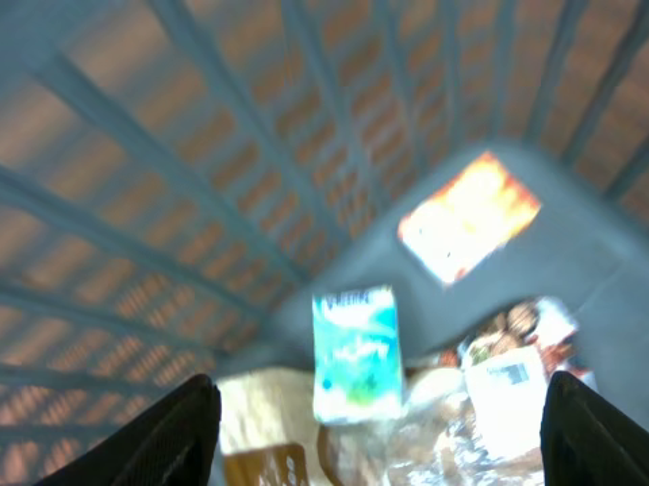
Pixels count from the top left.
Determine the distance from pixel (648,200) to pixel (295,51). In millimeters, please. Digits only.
215
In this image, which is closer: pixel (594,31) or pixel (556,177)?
pixel (594,31)
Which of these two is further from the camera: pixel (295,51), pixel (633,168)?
pixel (633,168)
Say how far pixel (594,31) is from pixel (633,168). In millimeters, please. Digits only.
84
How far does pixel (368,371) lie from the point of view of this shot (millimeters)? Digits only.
255
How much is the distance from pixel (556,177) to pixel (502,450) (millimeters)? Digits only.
178
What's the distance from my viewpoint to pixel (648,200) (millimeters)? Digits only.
235
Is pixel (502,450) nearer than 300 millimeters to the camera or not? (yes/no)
Yes
